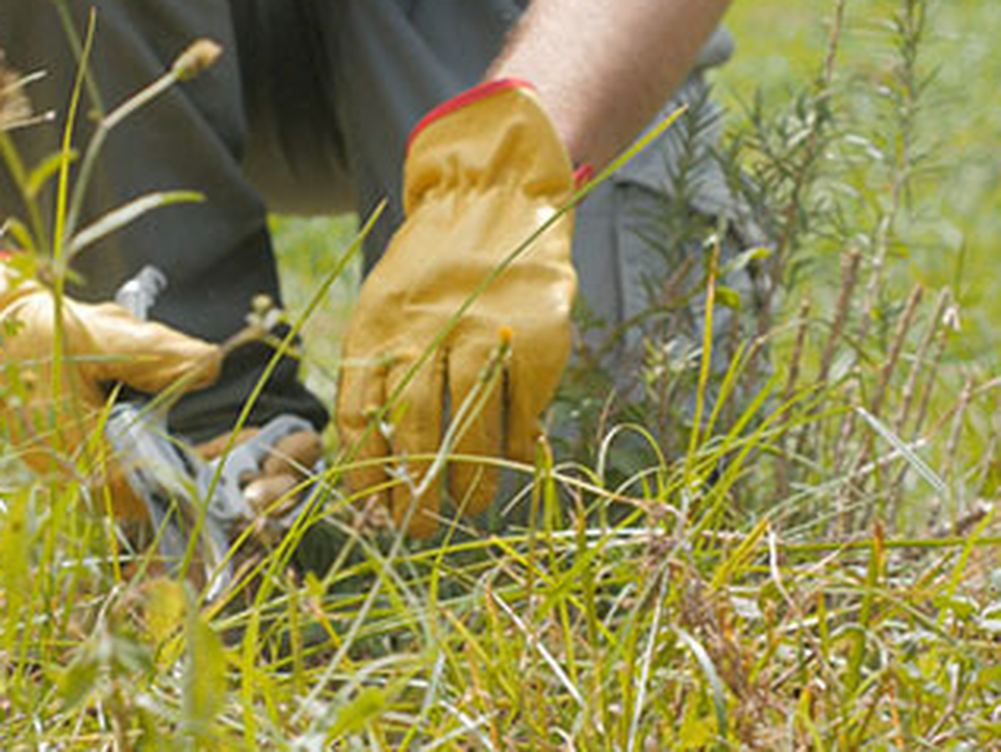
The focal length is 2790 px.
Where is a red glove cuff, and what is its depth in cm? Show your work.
Position in the image: (478, 96)
Endpoints: (446, 99), (595, 169)
Span in pixels = √((595 − 446)² + (169 − 99)²) = 165 px
Physical span ≈ 7.9 cm
Distance = focal length × physical span / span in pixels = 2790 × 7.9 / 165 = 133.6 cm
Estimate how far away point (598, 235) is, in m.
1.623
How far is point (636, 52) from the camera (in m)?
1.419
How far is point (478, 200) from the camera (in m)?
1.327
